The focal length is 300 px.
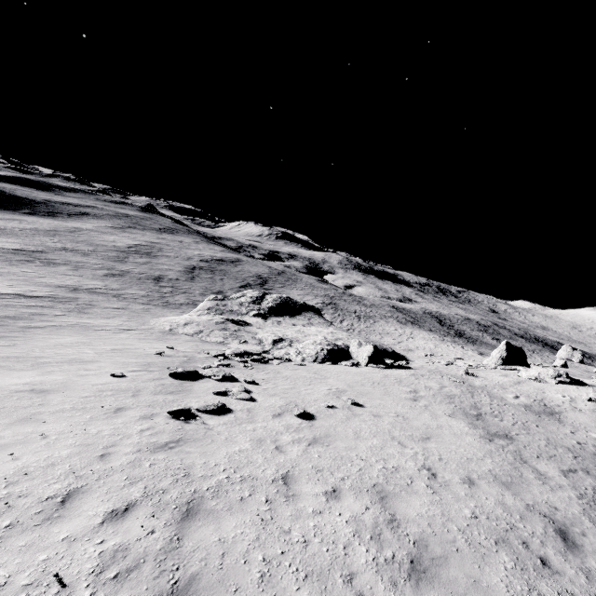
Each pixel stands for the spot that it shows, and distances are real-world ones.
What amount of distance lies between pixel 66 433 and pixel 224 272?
73412 mm

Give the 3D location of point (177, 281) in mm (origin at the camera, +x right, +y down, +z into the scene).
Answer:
(-24028, -3247, 59375)

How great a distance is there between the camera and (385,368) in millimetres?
24312

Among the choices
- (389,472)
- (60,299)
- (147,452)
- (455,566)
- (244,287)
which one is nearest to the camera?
(455,566)

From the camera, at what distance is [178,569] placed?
428cm

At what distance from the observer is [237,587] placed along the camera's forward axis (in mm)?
4176

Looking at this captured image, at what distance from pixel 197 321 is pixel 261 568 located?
27680 mm

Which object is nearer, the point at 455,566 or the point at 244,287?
the point at 455,566

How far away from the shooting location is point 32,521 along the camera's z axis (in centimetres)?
474

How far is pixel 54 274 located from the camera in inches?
1690

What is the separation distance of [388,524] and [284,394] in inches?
297

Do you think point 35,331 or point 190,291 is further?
point 190,291

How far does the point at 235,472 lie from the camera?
6766 mm

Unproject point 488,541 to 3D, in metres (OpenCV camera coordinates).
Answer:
(3.79, 4.85, 5.93)

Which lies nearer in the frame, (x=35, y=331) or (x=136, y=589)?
(x=136, y=589)

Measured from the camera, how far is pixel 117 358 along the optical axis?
15805 mm

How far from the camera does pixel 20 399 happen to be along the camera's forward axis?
9.16m

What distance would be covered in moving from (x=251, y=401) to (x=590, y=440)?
14.5 meters

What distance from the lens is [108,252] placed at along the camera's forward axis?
6781 cm

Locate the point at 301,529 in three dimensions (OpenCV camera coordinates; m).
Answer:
(0.06, 4.21, 5.42)

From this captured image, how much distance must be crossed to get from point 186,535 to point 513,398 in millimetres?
19254

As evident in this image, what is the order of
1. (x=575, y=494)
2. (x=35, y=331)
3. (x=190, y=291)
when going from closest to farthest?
1. (x=575, y=494)
2. (x=35, y=331)
3. (x=190, y=291)

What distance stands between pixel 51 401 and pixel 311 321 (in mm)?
35888
